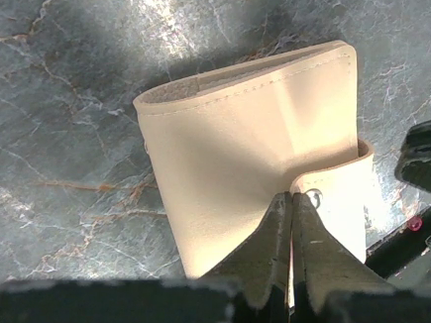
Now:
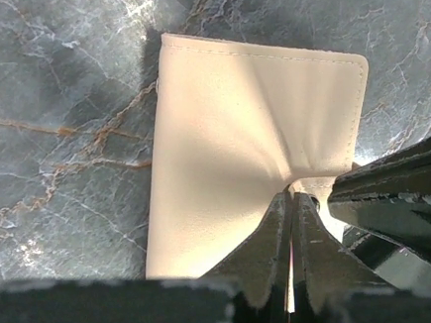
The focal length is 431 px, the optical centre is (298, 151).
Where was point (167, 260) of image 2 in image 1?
hidden
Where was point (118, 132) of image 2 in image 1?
[152, 186]
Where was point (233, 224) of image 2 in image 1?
hidden
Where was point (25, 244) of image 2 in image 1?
hidden
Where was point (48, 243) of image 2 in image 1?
hidden
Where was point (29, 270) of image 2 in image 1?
hidden
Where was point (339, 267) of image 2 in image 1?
on the gripper
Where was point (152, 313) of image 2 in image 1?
on the gripper
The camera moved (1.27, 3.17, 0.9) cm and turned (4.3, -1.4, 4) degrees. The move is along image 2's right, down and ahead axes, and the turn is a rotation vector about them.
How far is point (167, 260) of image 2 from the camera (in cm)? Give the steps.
Same point in image 1: hidden, so can't triangulate
Estimated depth ≈ 14.9 cm
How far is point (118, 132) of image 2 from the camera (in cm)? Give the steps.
Same point in image 1: (152, 186)
Lens distortion: small
Corrected for the turn = (152, 186) rotated by (-4.3, 1.4, -4) degrees = (166, 228)
Parallax in y = 228 − 132 = 96 px
Pixels from centre = 228 − 151 = 77 px
Depth = (focal length × move down − pixels from centre × move ahead) ÷ parallax = (431 × 3.17 − 77 × 0.9) ÷ 96 = (1366.27 − 69.3) ÷ 96 = 1296.97 ÷ 96 = 13.5 cm
